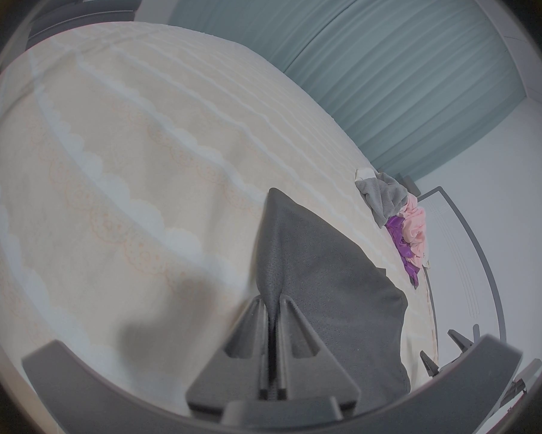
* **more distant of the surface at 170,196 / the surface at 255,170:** The surface at 255,170.
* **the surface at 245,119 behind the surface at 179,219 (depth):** 10 centimeters.
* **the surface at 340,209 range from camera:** 24 centimeters.
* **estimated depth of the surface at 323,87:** 107 centimeters.
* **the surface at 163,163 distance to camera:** 10 centimeters.
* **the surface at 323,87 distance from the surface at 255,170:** 149 centimeters.
